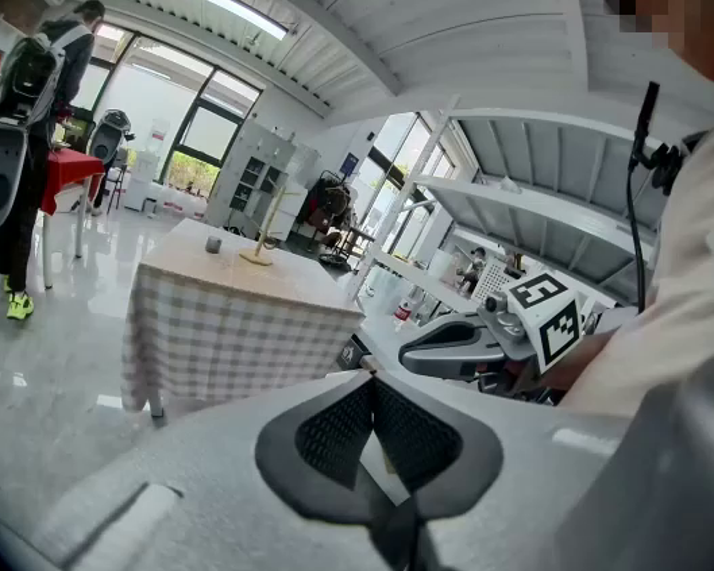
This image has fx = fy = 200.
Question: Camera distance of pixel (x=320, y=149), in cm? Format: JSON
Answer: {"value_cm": 347.8}

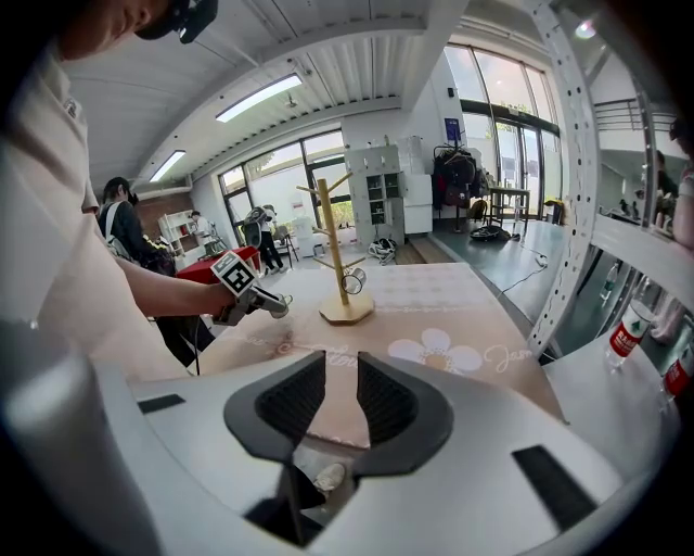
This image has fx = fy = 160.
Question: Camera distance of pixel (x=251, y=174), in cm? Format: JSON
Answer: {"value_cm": 345.6}

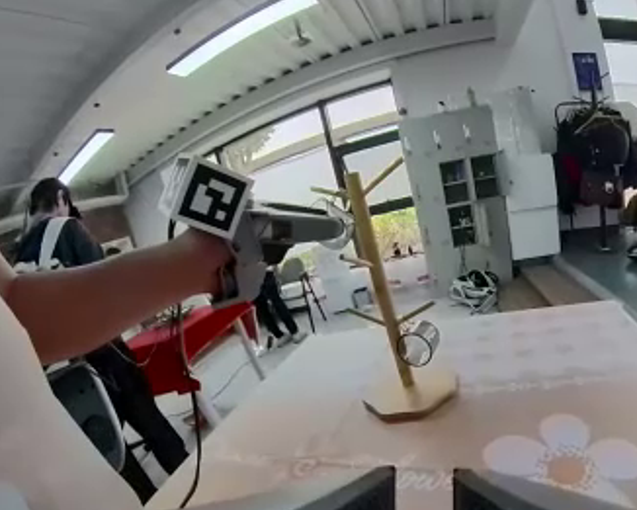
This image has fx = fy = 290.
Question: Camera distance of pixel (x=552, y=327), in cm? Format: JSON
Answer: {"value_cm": 43.5}

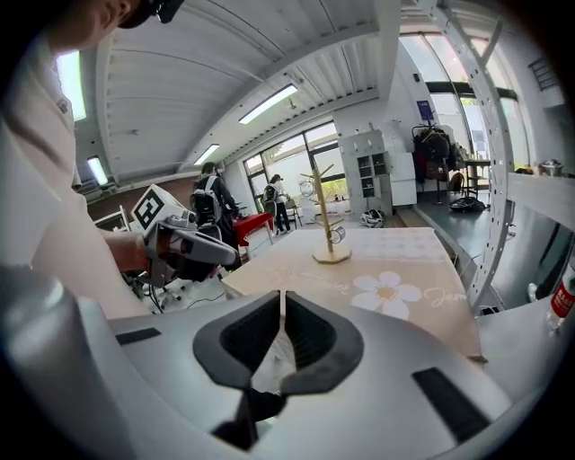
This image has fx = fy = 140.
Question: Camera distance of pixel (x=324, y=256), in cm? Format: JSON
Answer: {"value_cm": 52.2}

